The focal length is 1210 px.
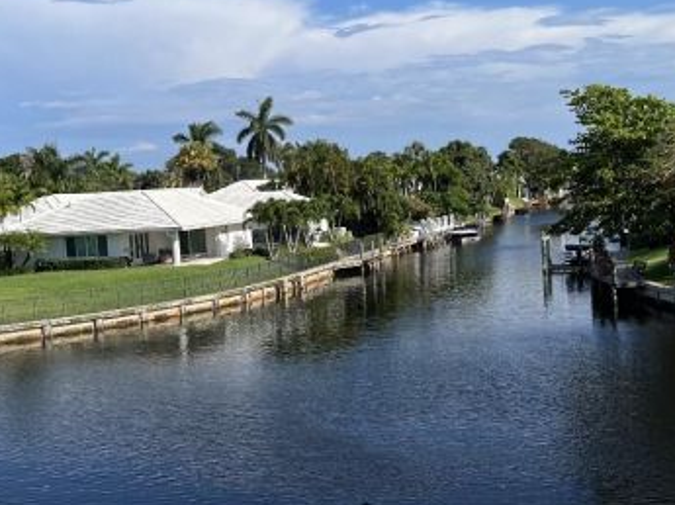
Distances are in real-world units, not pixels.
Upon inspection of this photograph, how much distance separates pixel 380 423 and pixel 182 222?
50.5m

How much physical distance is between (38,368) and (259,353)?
8.15 metres

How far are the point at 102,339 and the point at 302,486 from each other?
29.9 m

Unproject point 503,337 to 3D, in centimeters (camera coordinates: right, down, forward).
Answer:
(650, 333, 4705)

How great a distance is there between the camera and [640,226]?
62078mm

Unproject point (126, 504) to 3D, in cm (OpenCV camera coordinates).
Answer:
(-421, 501, 2401)

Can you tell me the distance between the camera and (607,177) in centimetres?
6323

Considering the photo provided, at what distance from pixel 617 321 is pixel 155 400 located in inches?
867

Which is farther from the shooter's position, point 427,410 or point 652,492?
point 427,410

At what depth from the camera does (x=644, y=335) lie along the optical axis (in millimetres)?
45152

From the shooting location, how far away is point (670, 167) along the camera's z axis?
50.3 meters

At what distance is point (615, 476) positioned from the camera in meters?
24.0

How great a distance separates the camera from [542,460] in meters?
25.7

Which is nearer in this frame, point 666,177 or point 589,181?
point 666,177

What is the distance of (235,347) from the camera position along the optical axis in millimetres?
48107

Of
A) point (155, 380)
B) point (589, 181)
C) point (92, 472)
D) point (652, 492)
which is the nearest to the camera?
point (652, 492)

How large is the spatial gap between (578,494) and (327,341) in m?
26.2

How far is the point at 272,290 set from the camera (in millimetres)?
69224

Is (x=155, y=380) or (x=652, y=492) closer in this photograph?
(x=652, y=492)

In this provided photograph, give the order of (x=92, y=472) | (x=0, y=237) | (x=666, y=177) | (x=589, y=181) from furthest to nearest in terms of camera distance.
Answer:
(x=0, y=237) → (x=589, y=181) → (x=666, y=177) → (x=92, y=472)

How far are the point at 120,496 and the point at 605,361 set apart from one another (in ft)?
64.9

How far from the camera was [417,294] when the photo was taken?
224ft

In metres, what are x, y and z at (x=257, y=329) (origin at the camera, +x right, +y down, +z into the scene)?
(-3.58, 3.46, 54.12)
